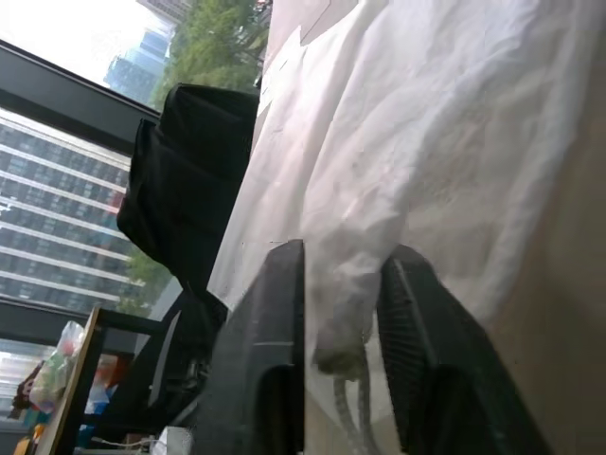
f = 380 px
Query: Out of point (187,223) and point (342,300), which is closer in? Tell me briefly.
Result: Looks like point (342,300).
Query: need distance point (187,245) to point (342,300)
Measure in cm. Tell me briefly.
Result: That's roughly 82.3 centimetres.
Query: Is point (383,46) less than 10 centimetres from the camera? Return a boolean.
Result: False
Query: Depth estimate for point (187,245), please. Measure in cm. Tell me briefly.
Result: I'd estimate 85.7 centimetres.
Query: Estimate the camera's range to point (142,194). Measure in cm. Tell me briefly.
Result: 81.7 centimetres or so.
